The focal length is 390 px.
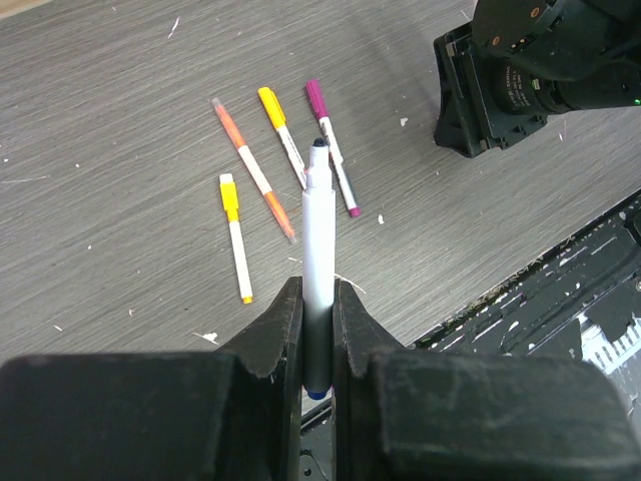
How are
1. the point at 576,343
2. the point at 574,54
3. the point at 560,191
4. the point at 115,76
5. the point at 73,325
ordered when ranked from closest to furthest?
the point at 574,54 < the point at 73,325 < the point at 115,76 < the point at 576,343 < the point at 560,191

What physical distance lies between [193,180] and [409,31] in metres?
0.277

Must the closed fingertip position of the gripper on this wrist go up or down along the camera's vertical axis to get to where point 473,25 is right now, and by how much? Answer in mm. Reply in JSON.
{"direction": "up", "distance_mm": 135}

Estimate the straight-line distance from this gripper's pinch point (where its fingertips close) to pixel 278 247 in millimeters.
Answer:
212

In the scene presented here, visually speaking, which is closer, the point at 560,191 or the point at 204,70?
the point at 204,70

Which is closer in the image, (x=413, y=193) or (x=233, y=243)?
(x=233, y=243)

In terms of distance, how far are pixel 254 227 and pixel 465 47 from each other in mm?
222

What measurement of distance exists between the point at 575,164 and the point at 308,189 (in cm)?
44.0

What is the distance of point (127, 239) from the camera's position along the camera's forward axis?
0.336 m

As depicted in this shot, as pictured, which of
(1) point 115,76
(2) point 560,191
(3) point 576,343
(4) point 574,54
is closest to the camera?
(4) point 574,54

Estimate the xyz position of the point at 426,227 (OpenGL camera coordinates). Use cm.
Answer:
(10.4, 1.4, -38.7)

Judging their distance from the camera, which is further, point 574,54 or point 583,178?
point 583,178

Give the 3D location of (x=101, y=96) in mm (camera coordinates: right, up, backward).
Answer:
(-197, 131, -349)

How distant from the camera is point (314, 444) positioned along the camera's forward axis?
1.111 ft

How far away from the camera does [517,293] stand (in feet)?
1.294

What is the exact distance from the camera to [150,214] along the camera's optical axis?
1.122 feet

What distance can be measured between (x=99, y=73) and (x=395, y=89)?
0.282 meters

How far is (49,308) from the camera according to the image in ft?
1.040

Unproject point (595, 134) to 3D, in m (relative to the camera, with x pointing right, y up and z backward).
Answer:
(0.312, 0.122, -0.440)

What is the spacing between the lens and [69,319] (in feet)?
1.045

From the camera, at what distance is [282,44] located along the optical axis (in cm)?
38.8

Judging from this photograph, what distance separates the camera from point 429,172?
0.396 metres

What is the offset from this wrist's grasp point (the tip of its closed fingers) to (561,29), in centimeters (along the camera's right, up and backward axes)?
(11.4, 11.6, -3.1)

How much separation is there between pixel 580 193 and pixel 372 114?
0.810ft

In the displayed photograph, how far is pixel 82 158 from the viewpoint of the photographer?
1.110 ft

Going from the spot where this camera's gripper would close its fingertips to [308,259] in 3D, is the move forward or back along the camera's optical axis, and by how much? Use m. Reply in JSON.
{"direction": "back", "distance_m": 0.042}

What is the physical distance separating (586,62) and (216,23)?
32.2 centimetres
